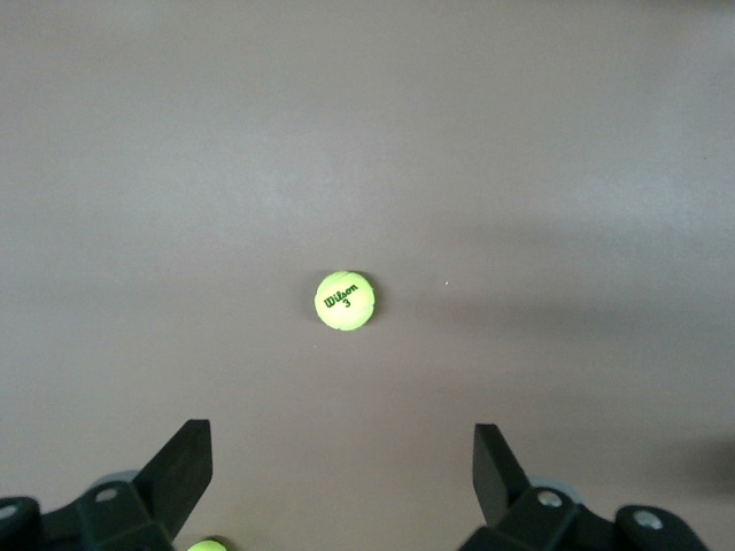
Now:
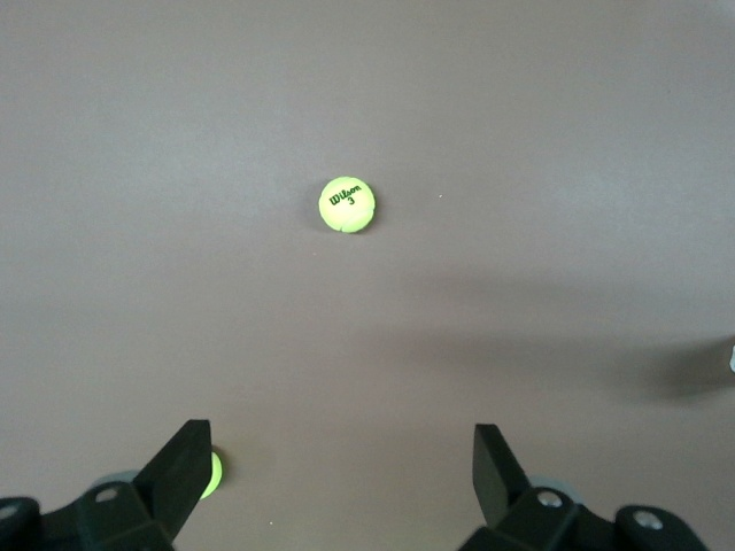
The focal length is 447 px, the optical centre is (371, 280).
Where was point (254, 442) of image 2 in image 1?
[262, 535]
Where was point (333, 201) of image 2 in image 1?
[328, 303]
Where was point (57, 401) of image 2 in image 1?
[67, 494]
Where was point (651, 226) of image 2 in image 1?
[688, 306]
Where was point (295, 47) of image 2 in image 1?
[284, 133]
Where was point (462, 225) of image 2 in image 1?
[471, 312]
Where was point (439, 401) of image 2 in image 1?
[453, 495]
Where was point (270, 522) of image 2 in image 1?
out of view
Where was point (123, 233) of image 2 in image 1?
[121, 330]
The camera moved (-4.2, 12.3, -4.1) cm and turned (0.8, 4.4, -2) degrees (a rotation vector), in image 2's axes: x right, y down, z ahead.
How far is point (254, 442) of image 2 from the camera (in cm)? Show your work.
In image 1: (262, 535)
Lens distortion: small
With the camera's turn undone = (262, 535) rotated by (-0.8, -4.4, 2) degrees = (214, 545)
Parallax in y = 545 − 442 = 103 px
Pixels from centre = 545 − 280 = 265 px
Depth = (focal length × move down − pixels from centre × move ahead) ÷ parallax = (447 × 12.3 − 265 × (-4.1)) ÷ 103 = (5498.1 − (-1086.5)) ÷ 103 = 6584.6 ÷ 103 = 63.9 cm
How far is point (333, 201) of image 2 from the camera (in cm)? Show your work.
In image 1: (328, 303)
Lens distortion: small
With the camera's turn undone = (328, 303) rotated by (-0.8, -4.4, 2) degrees = (292, 307)
Parallax in y = 307 − 201 = 106 px
Pixels from centre = 307 − 280 = 27 px
Depth = (focal length × move down − pixels from centre × move ahead) ÷ parallax = (447 × 12.3 − 27 × (-4.1)) ÷ 106 = (5498.1 − (-110.7)) ÷ 106 = 5608.8 ÷ 106 = 52.9 cm
